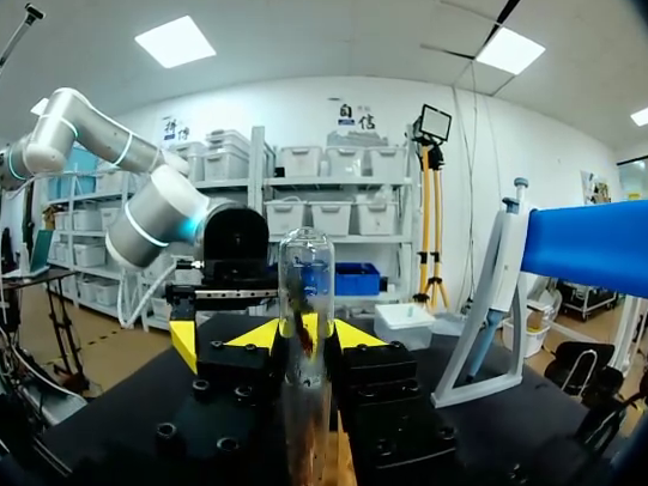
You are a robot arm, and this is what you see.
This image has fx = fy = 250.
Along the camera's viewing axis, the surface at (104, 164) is 1.88 metres out.
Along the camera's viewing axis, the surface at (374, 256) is 2.32 metres out.
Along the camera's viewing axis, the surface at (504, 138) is 2.23 metres out.
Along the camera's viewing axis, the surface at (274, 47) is 1.74 metres out.
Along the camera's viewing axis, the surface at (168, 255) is 1.89 metres out.
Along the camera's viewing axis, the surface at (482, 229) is 2.28 metres out.
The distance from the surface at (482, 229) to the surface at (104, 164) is 4.12 metres.
